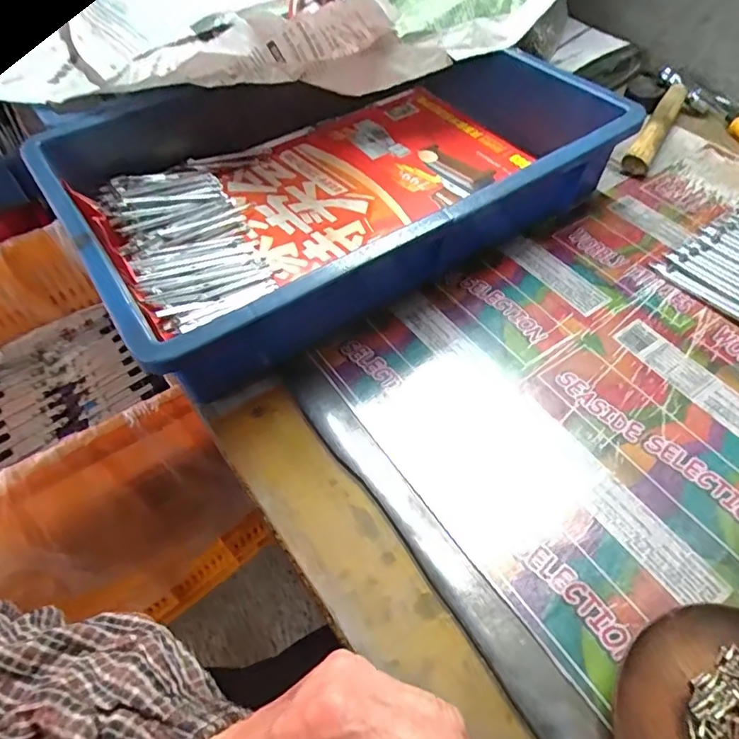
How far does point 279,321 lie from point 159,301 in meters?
0.127

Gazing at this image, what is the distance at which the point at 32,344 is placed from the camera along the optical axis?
2.447 feet

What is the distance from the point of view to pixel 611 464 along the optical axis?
0.327 m

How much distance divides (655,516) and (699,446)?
0.197 ft

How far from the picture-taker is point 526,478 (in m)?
0.323

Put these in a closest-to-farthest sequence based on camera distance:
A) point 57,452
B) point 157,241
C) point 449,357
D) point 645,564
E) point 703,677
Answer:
point 703,677 < point 645,564 < point 449,357 < point 157,241 < point 57,452

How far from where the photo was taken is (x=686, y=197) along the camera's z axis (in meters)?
0.475

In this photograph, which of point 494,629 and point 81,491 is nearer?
point 494,629

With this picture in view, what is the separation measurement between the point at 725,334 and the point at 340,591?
1.062 ft

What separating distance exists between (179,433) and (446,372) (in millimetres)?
321

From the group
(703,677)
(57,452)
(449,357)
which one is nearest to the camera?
(703,677)

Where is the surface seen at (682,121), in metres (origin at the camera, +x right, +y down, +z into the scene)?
(0.319, -0.253, 0.540)

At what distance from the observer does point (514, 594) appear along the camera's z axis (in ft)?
0.930

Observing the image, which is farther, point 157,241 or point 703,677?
point 157,241

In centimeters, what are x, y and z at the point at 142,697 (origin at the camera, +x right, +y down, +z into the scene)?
(-9.5, 13.8, 22.2)

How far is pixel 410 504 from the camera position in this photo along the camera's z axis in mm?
312

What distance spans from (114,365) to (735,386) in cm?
70.5

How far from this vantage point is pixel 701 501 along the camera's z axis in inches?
12.34

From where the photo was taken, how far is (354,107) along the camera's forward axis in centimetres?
56.3

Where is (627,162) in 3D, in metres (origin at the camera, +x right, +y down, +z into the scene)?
(0.240, -0.192, 0.491)

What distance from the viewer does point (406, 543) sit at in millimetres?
300

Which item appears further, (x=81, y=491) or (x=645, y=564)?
(x=81, y=491)

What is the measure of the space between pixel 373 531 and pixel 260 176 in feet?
1.194
